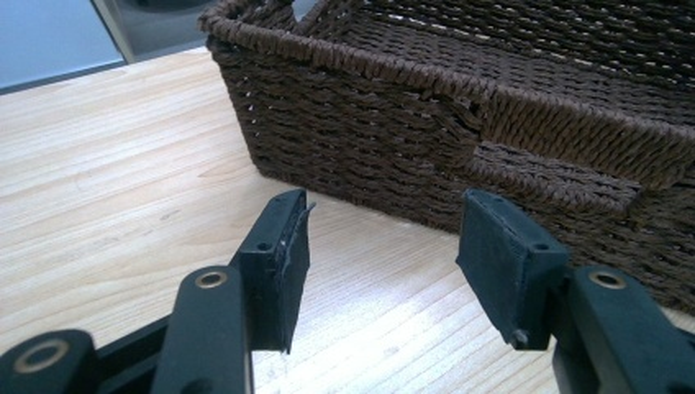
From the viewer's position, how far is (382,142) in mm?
210

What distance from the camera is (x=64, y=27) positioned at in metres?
1.152

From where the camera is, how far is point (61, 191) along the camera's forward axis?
0.261 meters

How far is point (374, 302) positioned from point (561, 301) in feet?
0.512

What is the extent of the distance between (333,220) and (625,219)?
17.0cm

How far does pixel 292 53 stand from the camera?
187mm

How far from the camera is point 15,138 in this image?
0.961ft

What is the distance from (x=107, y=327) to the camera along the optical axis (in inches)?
8.00

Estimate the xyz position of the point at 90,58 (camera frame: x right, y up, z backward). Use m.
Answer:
(-0.909, 0.491, -1.247)

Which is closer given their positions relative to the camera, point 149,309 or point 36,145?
point 149,309

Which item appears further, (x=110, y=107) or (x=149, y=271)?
(x=110, y=107)

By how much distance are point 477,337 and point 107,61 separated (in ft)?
5.063

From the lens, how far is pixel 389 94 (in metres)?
0.187

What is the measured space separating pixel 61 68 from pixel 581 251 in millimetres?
1595

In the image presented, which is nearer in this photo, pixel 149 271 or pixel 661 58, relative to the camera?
pixel 149 271

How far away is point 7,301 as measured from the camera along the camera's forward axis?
211 millimetres

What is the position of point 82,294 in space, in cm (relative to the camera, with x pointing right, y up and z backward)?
(-16.1, -5.9, -21.5)
